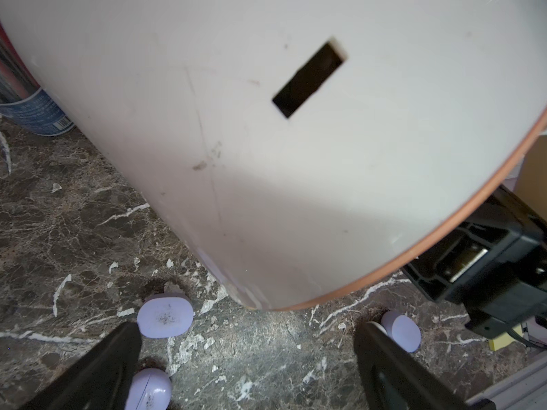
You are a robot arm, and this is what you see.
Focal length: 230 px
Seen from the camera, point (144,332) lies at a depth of 23 centimeters.
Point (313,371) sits 33 centimeters from the camera.
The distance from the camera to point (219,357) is 28 centimeters.
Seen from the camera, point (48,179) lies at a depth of 22 centimeters.
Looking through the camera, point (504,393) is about 48 centimeters away.
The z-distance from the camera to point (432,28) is 6 centimeters.
